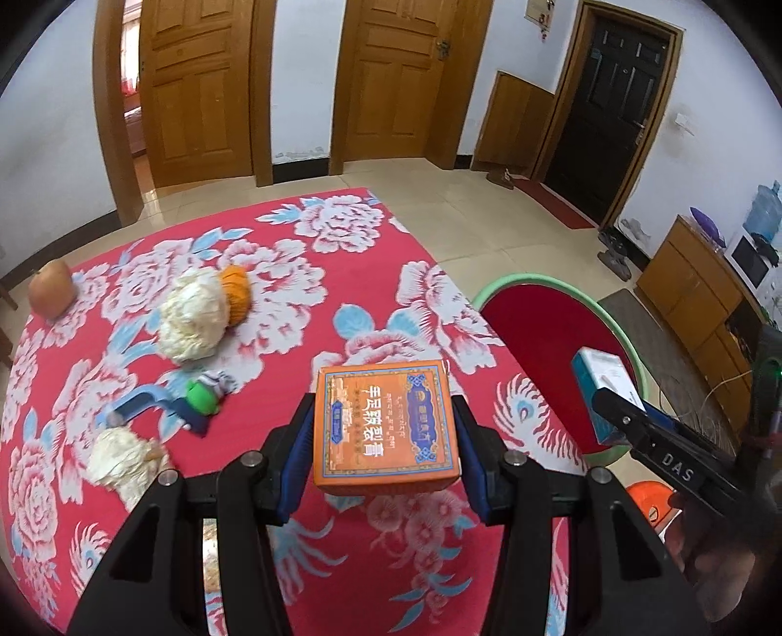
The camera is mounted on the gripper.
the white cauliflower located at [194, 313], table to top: 60 mm
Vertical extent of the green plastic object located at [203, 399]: 21 mm
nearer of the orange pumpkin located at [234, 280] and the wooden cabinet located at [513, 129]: The orange pumpkin
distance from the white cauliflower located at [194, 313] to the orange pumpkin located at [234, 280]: 67 mm
